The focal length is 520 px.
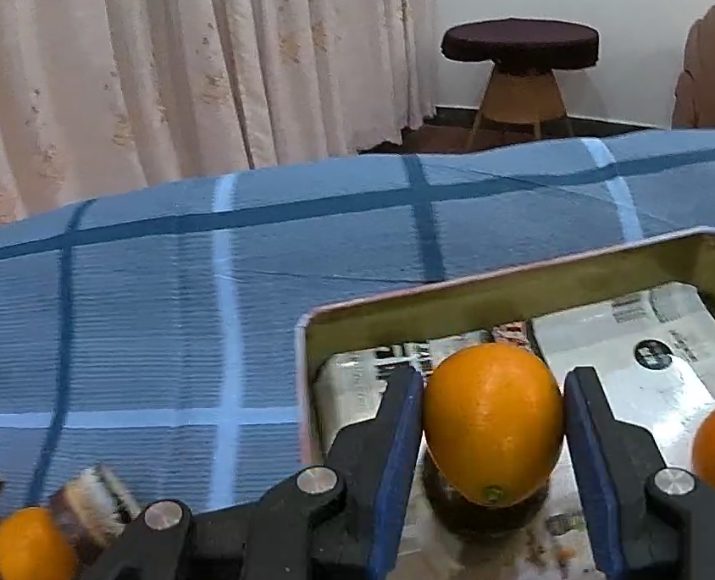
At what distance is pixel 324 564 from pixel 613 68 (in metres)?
2.532

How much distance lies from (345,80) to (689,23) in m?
1.546

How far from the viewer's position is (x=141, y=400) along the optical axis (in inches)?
9.54

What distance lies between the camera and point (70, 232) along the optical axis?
0.929ft

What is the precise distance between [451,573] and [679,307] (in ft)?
0.567

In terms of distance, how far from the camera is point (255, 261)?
263 millimetres

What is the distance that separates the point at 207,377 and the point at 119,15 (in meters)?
1.100

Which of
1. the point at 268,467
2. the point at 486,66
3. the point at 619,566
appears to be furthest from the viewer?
the point at 486,66

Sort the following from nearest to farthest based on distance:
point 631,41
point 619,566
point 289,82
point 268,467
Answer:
point 619,566 → point 268,467 → point 289,82 → point 631,41

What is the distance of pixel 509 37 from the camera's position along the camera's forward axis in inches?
67.73

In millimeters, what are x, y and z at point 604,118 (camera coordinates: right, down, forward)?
(1169, -831, 2215)

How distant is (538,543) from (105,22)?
1.191 meters

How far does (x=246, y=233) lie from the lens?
0.266m

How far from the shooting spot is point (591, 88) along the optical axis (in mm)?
2157

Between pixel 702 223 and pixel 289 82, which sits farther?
pixel 289 82

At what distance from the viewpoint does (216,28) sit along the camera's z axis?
3.806 ft

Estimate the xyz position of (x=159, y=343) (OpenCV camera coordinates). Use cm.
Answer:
(-10.5, 2.9, 25.9)

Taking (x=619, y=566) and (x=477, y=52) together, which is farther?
(x=477, y=52)

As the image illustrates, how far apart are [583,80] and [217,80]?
5.780ft

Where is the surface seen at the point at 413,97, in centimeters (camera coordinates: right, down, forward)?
(23.3, -87.3, 225.8)

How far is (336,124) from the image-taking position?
1846mm

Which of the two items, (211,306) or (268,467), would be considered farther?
(211,306)

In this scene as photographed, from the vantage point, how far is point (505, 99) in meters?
1.853
